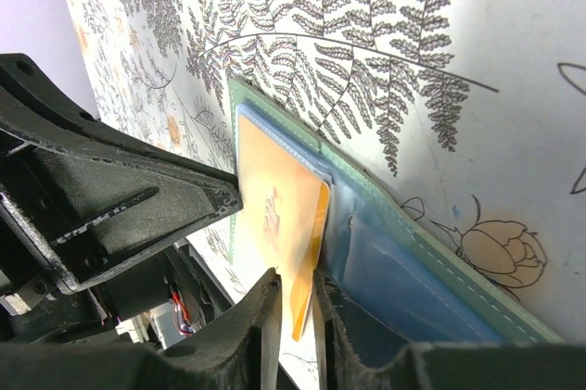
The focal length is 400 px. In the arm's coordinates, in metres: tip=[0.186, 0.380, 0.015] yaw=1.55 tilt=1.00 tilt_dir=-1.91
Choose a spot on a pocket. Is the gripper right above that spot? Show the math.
Pocket: pixel (408, 278)
Spot straight below the gripper: (306, 271)
Error right in the picture ≈ 0.043 m
Error up in the picture ≈ 0.028 m
Picture right, in the arm's axes = (cos(yaw), sin(yaw)) = (cos(1.55), sin(1.55)) = (0.021, 1.000)
Picture up, in the arm's axes = (-sin(yaw), cos(yaw)) = (-1.000, 0.021)
Move = error right * picture right + error up * picture up = 0.043 * (0.021, 1.000) + 0.028 * (-1.000, 0.021) = (-0.027, 0.044) m
Goal = tip + move = (0.186, 0.380) + (-0.027, 0.044) = (0.159, 0.424) m
Length of the move = sqrt((-0.027)^2 + 0.044^2) = 0.052 m
Lined up (within 0.02 m)? 0.052 >= 0.02, so no
